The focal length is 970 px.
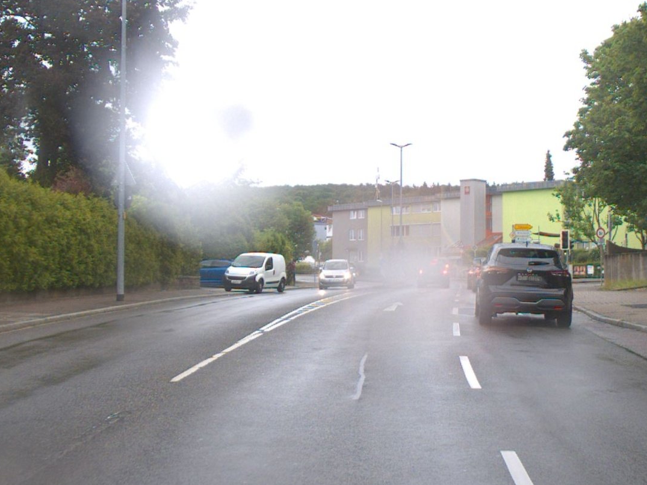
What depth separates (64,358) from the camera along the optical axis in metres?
13.4

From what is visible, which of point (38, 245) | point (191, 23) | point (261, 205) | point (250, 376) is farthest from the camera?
point (261, 205)

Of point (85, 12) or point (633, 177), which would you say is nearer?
point (85, 12)

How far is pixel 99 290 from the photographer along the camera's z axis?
3217cm

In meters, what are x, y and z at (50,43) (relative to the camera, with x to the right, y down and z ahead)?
(-8.77, -6.11, 31.74)

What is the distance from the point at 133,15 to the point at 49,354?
20.9 m

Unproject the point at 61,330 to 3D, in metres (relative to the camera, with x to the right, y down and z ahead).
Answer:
(-4.90, 1.57, 18.53)

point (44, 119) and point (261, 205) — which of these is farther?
point (261, 205)

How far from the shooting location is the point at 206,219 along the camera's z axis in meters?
52.0

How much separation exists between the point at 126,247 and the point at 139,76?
6019 mm

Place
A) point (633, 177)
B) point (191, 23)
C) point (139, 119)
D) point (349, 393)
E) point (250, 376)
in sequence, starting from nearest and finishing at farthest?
point (349, 393) → point (250, 376) → point (139, 119) → point (191, 23) → point (633, 177)

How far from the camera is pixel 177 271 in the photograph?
133 ft

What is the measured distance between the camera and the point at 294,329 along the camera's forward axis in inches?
674

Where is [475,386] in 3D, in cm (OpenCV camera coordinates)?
(161, 145, 1022)

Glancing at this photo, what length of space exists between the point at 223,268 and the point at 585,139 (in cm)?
2141

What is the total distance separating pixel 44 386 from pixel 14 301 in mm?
15989

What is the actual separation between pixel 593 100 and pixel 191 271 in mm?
22483

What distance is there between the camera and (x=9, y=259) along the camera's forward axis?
81.2 feet

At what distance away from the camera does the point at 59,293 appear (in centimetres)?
2882

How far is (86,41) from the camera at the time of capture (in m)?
34.0

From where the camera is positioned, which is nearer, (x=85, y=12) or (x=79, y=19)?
(x=85, y=12)

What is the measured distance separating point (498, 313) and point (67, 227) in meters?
14.4

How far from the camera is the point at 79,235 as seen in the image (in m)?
29.4
